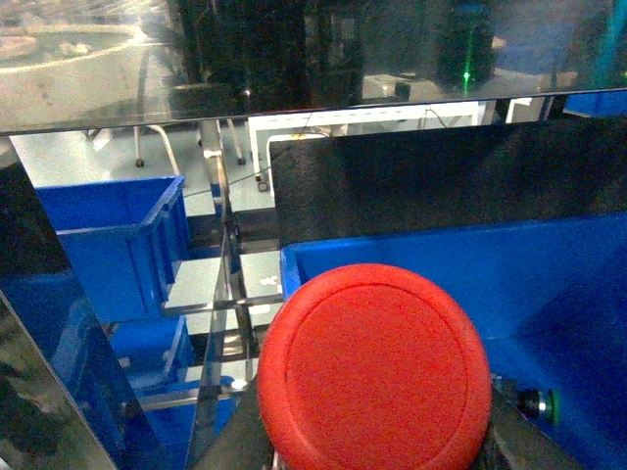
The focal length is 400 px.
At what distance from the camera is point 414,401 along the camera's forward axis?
0.064m

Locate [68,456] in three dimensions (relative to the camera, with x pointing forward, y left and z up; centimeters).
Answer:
(16.4, 10.5, -8.9)

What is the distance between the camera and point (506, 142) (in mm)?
426

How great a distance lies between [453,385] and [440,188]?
395mm

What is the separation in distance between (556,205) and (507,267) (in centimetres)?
9.3

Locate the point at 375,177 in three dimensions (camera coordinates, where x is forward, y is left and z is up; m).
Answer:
(0.422, -0.058, 0.071)

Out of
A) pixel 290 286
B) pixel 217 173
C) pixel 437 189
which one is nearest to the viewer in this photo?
pixel 290 286

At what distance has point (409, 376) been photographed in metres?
0.066

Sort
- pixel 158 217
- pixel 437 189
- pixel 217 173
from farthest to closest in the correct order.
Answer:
pixel 217 173, pixel 158 217, pixel 437 189

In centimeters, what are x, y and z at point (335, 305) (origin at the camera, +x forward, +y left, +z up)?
(6.8, -0.3, -1.1)

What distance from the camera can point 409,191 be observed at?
17.06 inches

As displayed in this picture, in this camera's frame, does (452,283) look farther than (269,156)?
Yes

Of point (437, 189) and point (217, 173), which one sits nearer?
point (437, 189)

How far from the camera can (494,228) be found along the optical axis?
44.9 cm

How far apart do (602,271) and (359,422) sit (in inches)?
22.10

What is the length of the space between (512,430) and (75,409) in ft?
0.527

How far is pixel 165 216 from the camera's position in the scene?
68.8 centimetres

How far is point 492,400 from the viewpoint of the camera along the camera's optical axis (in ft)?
0.229

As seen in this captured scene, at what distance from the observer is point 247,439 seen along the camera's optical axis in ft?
0.215

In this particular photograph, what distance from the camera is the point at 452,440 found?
63mm

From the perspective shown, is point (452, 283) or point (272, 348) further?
point (452, 283)

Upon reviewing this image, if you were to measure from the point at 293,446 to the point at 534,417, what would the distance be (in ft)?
1.470
